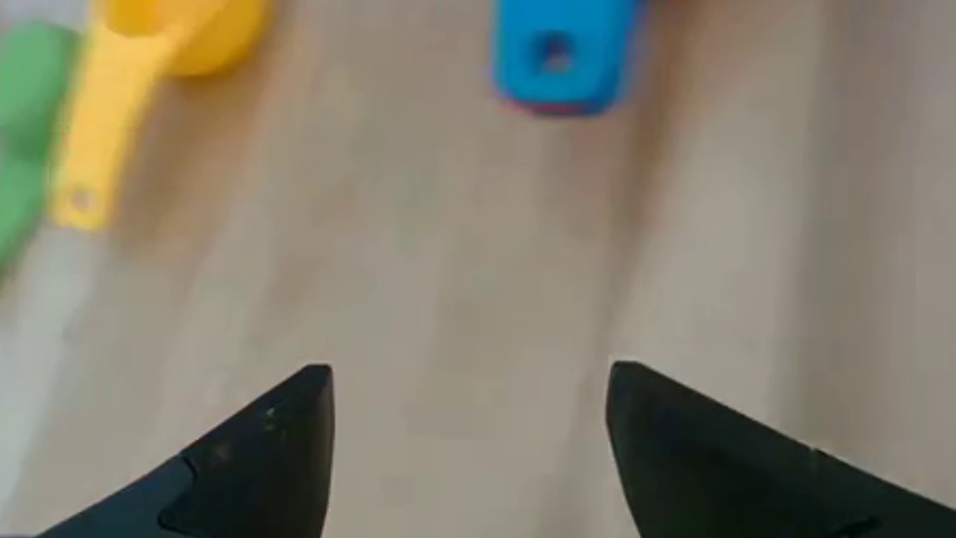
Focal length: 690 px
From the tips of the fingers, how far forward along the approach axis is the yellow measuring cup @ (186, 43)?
6.5 in

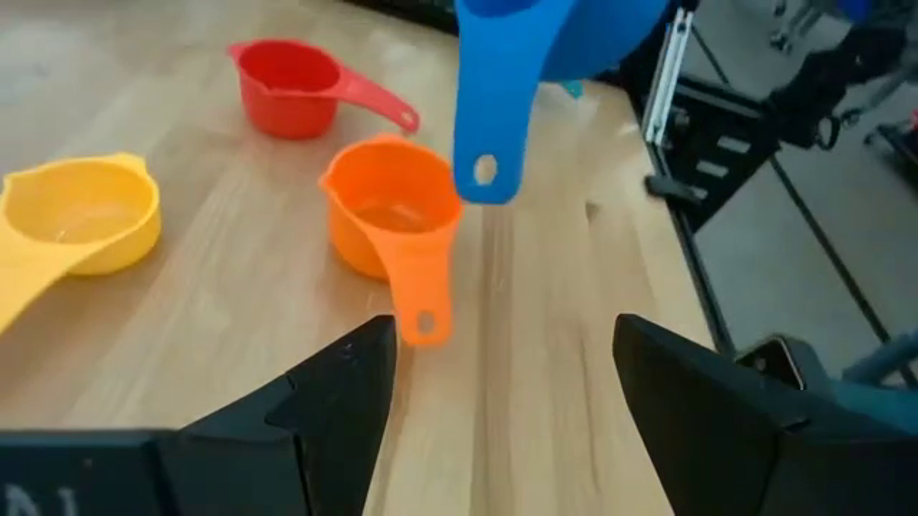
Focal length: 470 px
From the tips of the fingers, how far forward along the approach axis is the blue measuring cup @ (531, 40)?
2.6 in

